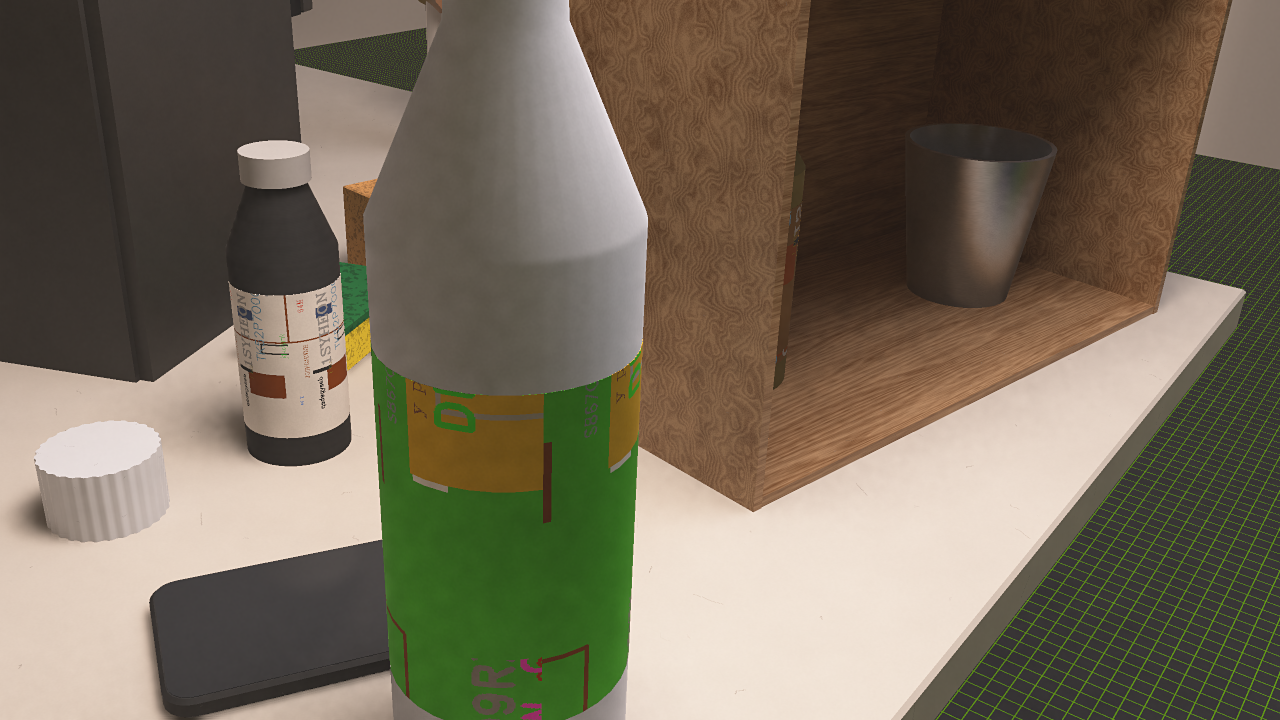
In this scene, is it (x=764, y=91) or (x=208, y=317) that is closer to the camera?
(x=764, y=91)

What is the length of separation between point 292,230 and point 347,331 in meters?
0.129

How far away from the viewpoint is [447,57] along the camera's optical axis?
29.5 centimetres

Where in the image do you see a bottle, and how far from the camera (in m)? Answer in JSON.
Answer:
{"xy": [287, 311], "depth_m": 0.530}

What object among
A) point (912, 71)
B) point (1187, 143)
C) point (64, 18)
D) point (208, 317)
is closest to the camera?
point (64, 18)

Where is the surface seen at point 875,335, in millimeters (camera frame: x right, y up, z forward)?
(139, 14, 713)

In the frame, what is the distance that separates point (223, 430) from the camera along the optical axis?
590 millimetres

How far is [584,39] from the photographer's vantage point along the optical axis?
0.544 meters

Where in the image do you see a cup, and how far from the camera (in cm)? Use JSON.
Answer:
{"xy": [970, 209], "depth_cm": 72.2}

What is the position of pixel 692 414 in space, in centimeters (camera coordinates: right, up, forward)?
(2.4, -2.5, 55.6)

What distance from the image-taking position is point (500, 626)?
339 millimetres

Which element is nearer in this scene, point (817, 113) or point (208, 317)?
point (208, 317)

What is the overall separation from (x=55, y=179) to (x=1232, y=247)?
12.292 feet

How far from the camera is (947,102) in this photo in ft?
2.781

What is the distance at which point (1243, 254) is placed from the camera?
3637 millimetres

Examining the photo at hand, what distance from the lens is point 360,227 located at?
754 millimetres

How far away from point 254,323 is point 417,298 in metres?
0.257

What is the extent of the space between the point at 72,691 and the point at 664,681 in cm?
20.6

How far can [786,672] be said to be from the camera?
44.5 cm
